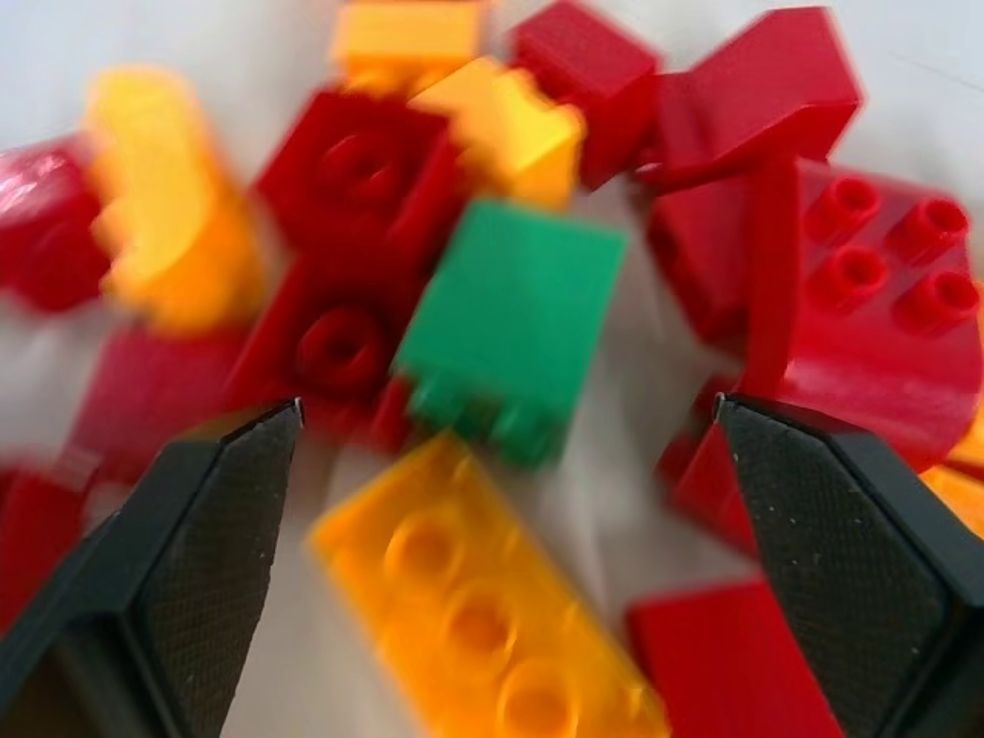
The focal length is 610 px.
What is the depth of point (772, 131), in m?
0.130
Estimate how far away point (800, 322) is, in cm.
10.3
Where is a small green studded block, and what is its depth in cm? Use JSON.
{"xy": [497, 349], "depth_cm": 10.3}
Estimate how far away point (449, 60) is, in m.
0.136
